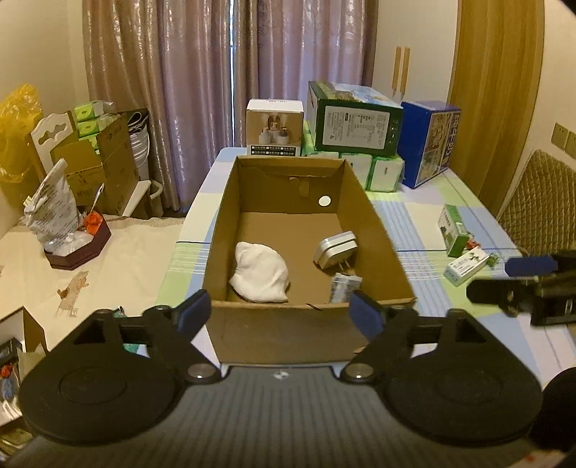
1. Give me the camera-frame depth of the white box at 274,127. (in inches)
23.6 inches
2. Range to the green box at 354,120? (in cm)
55.3 centimetres
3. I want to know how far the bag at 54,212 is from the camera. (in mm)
761 millimetres
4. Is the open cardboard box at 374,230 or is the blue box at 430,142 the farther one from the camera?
The blue box
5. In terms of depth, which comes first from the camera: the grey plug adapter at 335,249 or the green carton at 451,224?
The grey plug adapter
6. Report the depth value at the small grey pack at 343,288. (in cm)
38.0 centimetres
